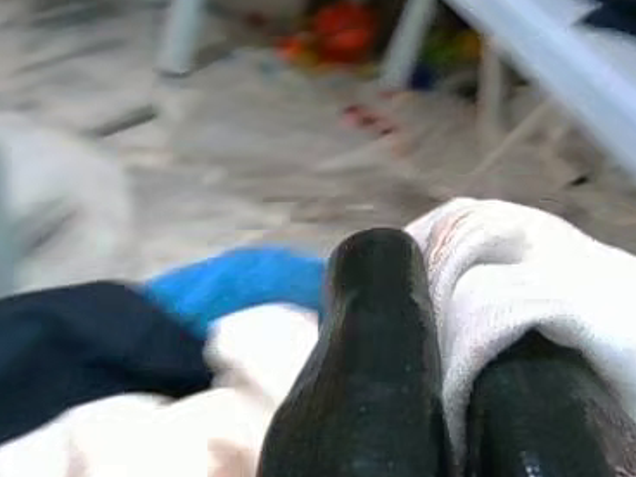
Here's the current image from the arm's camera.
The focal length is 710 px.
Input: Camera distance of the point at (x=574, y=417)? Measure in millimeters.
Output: 57 millimeters.
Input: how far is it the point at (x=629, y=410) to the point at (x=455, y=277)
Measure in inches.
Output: About 0.9 inches.
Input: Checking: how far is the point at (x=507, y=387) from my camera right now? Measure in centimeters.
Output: 6.1 centimeters from the camera.
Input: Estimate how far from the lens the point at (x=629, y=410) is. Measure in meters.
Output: Estimated at 0.068 meters.
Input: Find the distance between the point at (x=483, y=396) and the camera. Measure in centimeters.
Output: The camera is 6.2 centimeters from the point at (x=483, y=396).
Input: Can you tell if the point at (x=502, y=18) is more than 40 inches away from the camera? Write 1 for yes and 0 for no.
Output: 0
